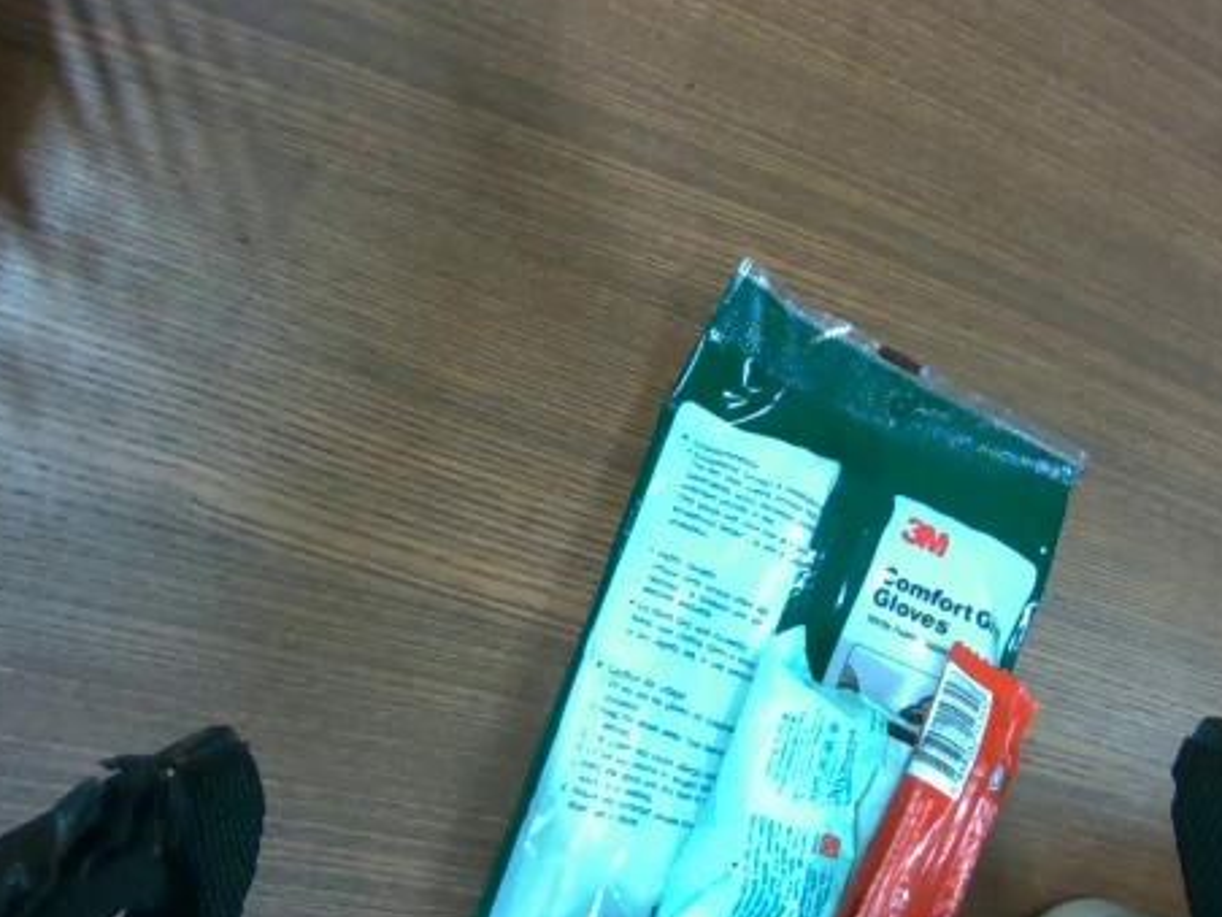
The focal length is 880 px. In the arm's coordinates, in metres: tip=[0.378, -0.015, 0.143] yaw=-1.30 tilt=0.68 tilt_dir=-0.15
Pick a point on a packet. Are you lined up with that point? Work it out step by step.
Packet: pixel (844, 512)
Spot straight below the gripper: (533, 670)
Gap right in the image ~ 0.088 m
Gap up in the image ~ 0.046 m
Image right, in the arm's axes = (cos(yaw), sin(yaw)) = (cos(-1.30), sin(-1.30)) = (0.267, -0.964)
Image up, in the arm's axes = (-sin(yaw), cos(yaw)) = (0.964, 0.267)
Move = gap right * image right + gap up * image up = 0.088 * (0.267, -0.964) + 0.046 * (0.964, 0.267) = (0.068, -0.073) m
Target = tip + move = (0.378, -0.015) + (0.068, -0.073) = (0.446, -0.088) m
Distance to move = sqrt(0.068**2 + (-0.073)**2) = 0.100 m
Lined up (within 0.02 m)? 0.100 >= 0.02, so no
